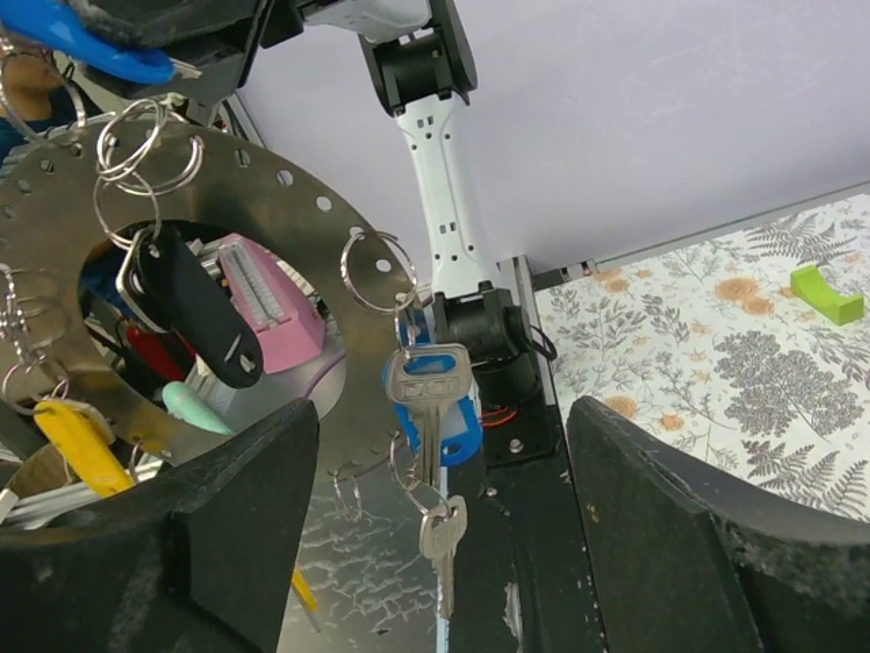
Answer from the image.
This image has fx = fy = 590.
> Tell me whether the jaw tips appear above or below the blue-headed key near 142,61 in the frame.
Below.
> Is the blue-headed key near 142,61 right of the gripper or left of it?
left
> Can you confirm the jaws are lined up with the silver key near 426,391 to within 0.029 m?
Yep.
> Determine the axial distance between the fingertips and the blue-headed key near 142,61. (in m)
0.07
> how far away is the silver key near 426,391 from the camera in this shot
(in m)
0.17
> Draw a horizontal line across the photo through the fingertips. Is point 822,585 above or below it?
Below.
